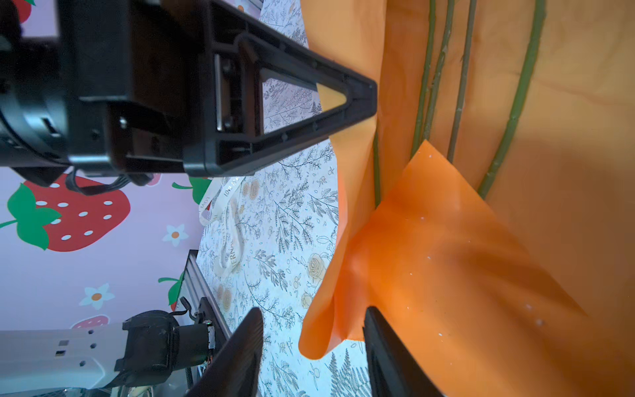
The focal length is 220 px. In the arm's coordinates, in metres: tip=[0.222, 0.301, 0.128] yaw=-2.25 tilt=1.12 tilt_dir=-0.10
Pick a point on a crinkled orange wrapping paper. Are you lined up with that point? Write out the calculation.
Crinkled orange wrapping paper: pixel (508, 323)
Going straight down, the gripper lands at: (427, 306)
Gap right in the image ≈ 0.046 m
Gap up in the image ≈ -0.006 m
Image right, in the arm's axes = (cos(yaw), sin(yaw)) = (cos(-2.25), sin(-2.25)) = (-0.628, -0.778)
Image up, in the arm's axes = (-sin(yaw), cos(yaw)) = (0.778, -0.628)
Move = gap right × image right + gap up × image up = 0.046 × (-0.628, -0.778) + (-0.006) × (0.778, -0.628) = (-0.034, -0.032) m
Goal = tip + move = (0.222, 0.301) + (-0.034, -0.032) = (0.188, 0.269) m
Length of the move = √((-0.034)² + (-0.032)²) = 0.047 m
Lined up (within 0.02 m)? 0.047 ≥ 0.02, so no
